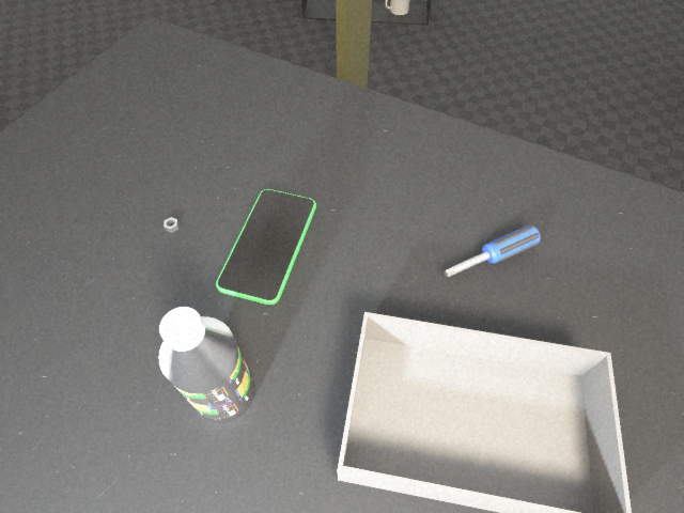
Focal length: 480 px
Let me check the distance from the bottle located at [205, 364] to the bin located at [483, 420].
approximately 277 mm

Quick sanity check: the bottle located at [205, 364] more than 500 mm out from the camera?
no

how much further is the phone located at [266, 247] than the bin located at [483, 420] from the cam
approximately 103 mm

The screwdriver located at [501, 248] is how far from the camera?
approximately 555 mm

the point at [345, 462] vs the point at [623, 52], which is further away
the point at [623, 52]

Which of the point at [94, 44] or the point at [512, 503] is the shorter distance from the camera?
the point at [512, 503]

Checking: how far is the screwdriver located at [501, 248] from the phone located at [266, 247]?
approximately 278 mm

